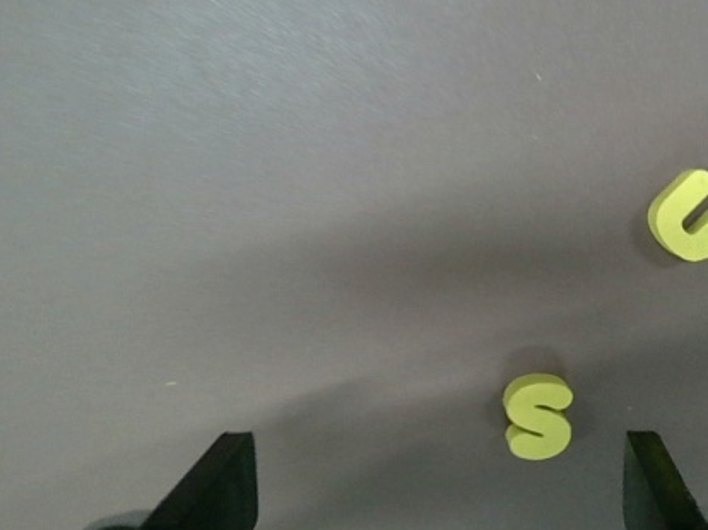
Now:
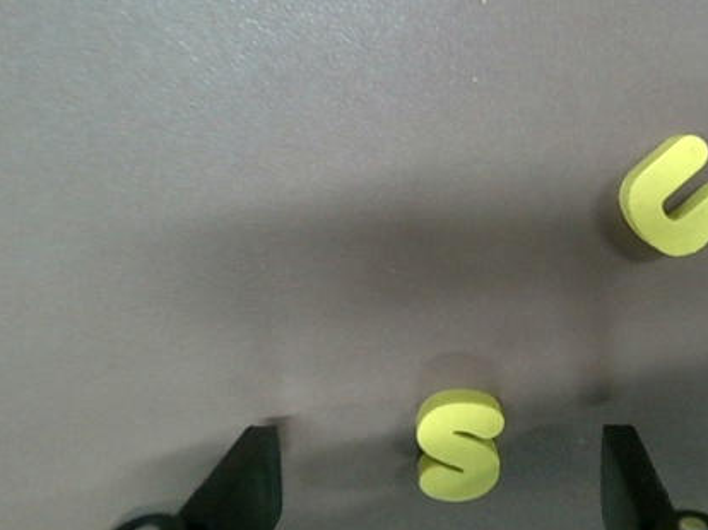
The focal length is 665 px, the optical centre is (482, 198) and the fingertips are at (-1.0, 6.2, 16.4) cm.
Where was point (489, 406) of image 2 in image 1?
[560, 384]
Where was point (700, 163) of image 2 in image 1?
out of view
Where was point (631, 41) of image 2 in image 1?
[650, 101]
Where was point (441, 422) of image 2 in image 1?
[524, 399]
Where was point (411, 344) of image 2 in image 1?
[493, 341]
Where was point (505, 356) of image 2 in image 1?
[568, 346]
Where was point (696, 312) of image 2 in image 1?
out of view
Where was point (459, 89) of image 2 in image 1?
[520, 144]
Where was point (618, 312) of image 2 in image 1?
[652, 306]
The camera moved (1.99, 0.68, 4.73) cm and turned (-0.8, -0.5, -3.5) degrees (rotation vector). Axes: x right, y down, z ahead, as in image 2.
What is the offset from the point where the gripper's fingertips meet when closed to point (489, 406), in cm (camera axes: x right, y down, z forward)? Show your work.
In image 1: (560, 384)
Lens distortion: small
With the camera's turn undone = (560, 384) rotated by (0.8, 0.5, 3.5) degrees = (554, 379)
Disparity in x = 554 - 489 = 65 px
Pixels from centre = 554 - 482 = 72 px
Depth = (focal length · move right - pixels from centre · move ahead) / disparity = (665 · 1.99 - 72 · 4.73) / 65 = (1323.35 - 340.56) / 65 = 982.79 / 65 = 15.1 cm
Right of the camera = (x - centre x) · depth / focal length = (489 - 482) · 15.1 / 665 = 0.2 cm
Down from the camera = (y - centre y) · depth / focal length = (406 - 198) · 15.1 / 665 = 4.7 cm
From the fingertips = (right, down, depth) - fingertips = (0.2, 4.7, 15.1) - (-1.0, 6.2, 16.4) = (1.2, -1.5, -1.3) cm
Between the fingers? maybe
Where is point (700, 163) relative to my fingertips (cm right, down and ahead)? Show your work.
In image 1: out of view, so can't triangulate
Estimated depth ≈ 14.8 cm
Right of the camera = (x - centre x) · depth / focal length = (700 - 482) · 14.8 / 665 = 4.9 cm
Down from the camera = (y - centre y) · depth / focal length = (163 - 198) · 14.8 / 665 = -0.8 cm
From the fingertips = (right, down, depth) - fingertips = (4.9, -0.8, 14.8) - (-1.0, 6.2, 16.4) = (5.9, -7.0, -1.6) cm
Between the fingers? no
